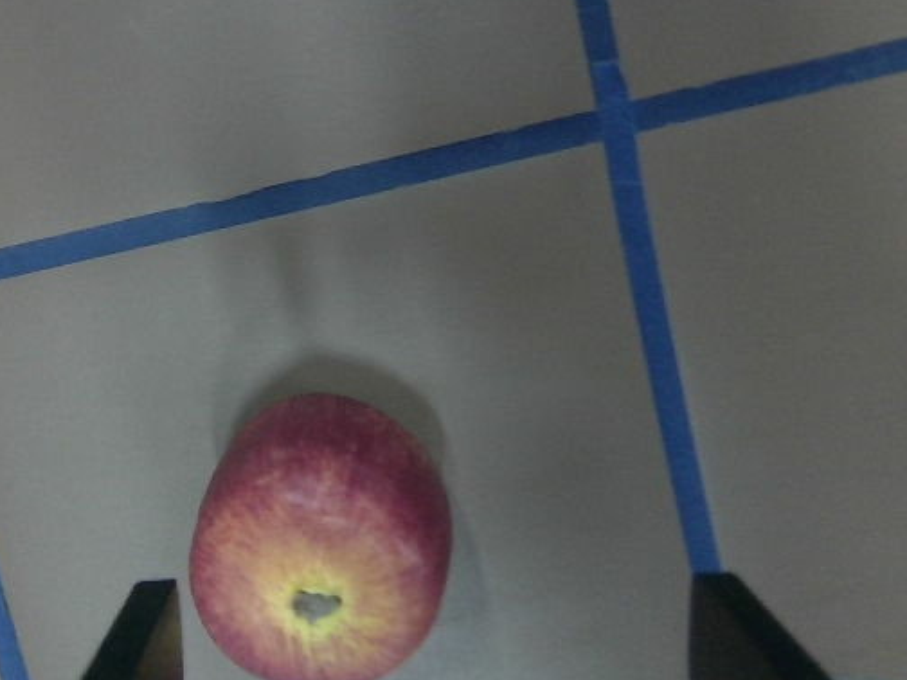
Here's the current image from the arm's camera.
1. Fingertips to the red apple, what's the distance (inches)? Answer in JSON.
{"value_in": 2.3}
